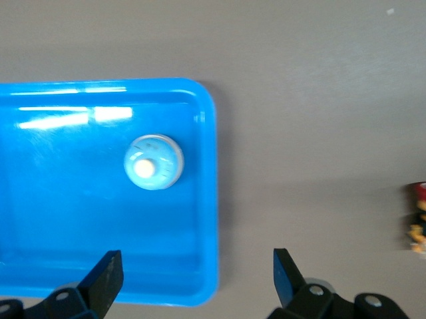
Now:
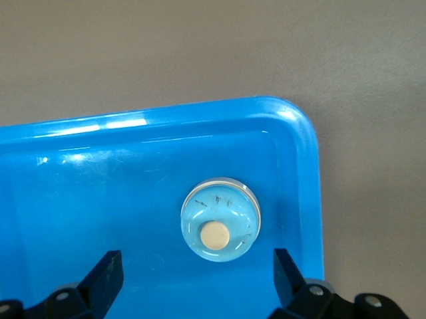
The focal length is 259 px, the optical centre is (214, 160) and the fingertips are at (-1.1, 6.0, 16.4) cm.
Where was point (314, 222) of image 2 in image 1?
[210, 165]
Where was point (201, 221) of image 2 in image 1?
[137, 159]
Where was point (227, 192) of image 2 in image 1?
[156, 141]
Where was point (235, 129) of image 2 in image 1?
[167, 100]
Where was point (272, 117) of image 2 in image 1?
[187, 93]
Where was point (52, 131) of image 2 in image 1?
[36, 90]
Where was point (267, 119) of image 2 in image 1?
[185, 94]
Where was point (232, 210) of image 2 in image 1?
[157, 153]
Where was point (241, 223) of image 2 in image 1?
[163, 162]
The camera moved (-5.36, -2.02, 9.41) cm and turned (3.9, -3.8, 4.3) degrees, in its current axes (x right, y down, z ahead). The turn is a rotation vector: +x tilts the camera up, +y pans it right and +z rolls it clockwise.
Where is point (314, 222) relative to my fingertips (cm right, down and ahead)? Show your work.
Match in image 1: (210, 165)
Lens distortion: small
Corrected for the turn = (210, 165) rotated by (-3.9, 3.8, -4.3) degrees = (228, 182)
Disparity in x = 228 - 314 = -86 px
Pixels from centre = 228 - 214 = 14 px
Depth = (focal length * move right - pixels from centre * move ahead) / disparity = (259 * (-5.36) - 14 * 9.41) / (-86) = (-1388.24 - 131.74) / (-86) = -1519.98 / (-86) = 17.7 cm
Right of the camera = (x - centre x) * depth / focal length = (314 - 214) * 17.7 / 259 = 6.8 cm
Down from the camera = (y - centre y) * depth / focal length = (222 - 160) * 17.7 / 259 = 4.2 cm
From the fingertips = (right, down, depth) - fingertips = (6.8, 4.2, 17.7) - (-1.1, 6.0, 16.4) = (7.9, -1.8, 1.3) cm
Between the fingers? no
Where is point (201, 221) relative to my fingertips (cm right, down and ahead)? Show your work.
Match in image 1: (137, 159)
Lens distortion: small
Corrected for the turn = (137, 159) rotated by (-3.9, 3.8, -4.3) degrees = (156, 182)
Disparity in x = 156 - 201 = -45 px
Pixels from centre = 156 - 214 = -58 px
Depth = (focal length * move right - pixels from centre * move ahead) / disparity = (259 * (-5.36) - (-58) * 9.41) / (-45) = (-1388.24 - (-545.78)) / (-45) = -842.46 / (-45) = 18.7 cm
Right of the camera = (x - centre x) * depth / focal length = (201 - 214) * 18.7 / 259 = -0.9 cm
Down from the camera = (y - centre y) * depth / focal length = (221 - 160) * 18.7 / 259 = 4.4 cm
From the fingertips = (right, down, depth) - fingertips = (-0.9, 4.4, 18.7) - (-1.1, 6.0, 16.4) = (0.2, -1.6, 2.3) cm
Between the fingers? no
